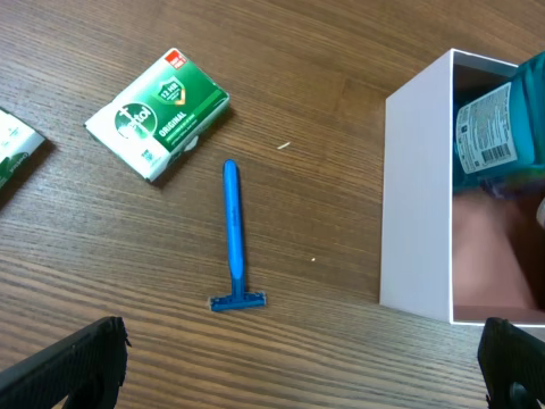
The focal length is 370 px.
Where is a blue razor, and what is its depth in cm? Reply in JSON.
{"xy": [242, 300], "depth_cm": 27.6}
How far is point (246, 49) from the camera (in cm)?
31.3
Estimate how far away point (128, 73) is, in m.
0.282
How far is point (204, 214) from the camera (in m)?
0.285
